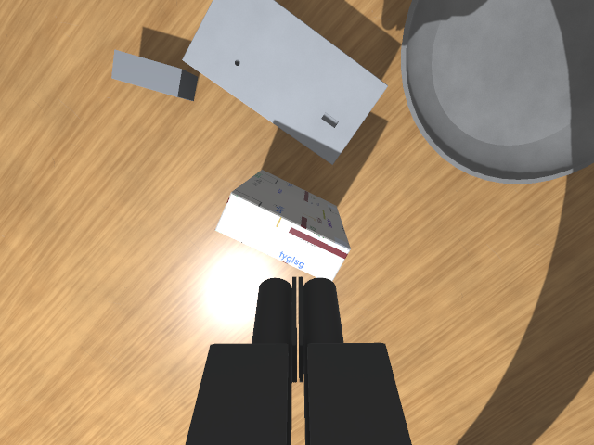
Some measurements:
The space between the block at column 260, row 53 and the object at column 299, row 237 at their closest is 0.043 meters.
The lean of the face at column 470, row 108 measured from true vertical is 90 deg.
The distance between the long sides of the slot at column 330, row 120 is 0.006 meters.
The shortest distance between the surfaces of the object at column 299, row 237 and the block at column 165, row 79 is 0.101 meters.
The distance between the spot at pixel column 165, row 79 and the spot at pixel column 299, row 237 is 0.202 meters.
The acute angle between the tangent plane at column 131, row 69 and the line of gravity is 90 deg.
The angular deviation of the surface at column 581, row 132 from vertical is 61 deg.
